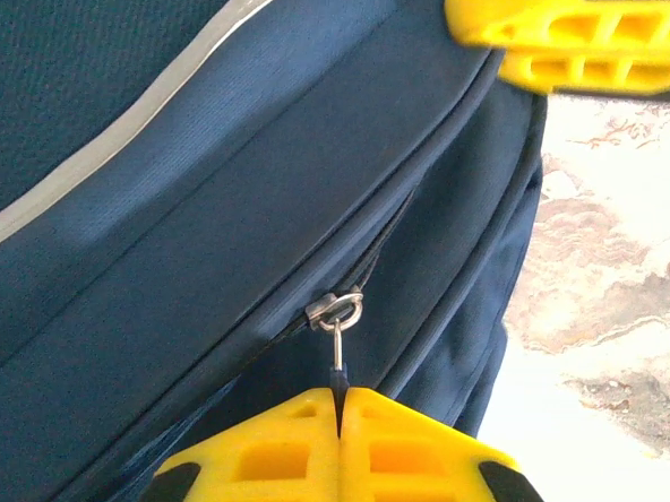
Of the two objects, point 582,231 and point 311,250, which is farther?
point 582,231

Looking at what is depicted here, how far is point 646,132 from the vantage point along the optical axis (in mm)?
333

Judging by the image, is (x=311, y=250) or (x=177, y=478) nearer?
(x=177, y=478)

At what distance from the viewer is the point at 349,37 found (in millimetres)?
118

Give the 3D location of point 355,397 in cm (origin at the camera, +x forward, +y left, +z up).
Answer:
(8.4, -0.4, -2.8)

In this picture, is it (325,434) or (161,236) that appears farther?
(161,236)

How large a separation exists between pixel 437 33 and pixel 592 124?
0.830 ft

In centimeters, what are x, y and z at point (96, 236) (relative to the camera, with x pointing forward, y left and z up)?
(9.0, 5.0, 0.3)

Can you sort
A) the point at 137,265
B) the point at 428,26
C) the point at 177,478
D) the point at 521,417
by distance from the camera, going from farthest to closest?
the point at 521,417 → the point at 428,26 → the point at 137,265 → the point at 177,478

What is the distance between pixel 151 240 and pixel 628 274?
31.3cm

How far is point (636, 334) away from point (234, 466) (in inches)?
12.22

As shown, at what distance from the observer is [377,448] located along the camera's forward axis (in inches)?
2.76

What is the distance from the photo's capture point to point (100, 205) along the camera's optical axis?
90mm

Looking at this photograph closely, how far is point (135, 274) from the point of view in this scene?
94mm

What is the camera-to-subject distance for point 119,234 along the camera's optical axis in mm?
93

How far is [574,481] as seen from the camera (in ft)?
0.845

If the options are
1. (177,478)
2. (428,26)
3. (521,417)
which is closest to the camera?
(177,478)

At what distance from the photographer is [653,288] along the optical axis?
30.2 cm

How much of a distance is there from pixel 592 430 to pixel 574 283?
3.50 inches

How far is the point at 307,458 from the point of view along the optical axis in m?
0.070

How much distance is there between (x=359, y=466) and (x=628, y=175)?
0.339 metres

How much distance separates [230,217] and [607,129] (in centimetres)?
32.4

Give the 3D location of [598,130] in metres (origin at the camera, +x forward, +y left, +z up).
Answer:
(0.321, -0.189, 0.087)
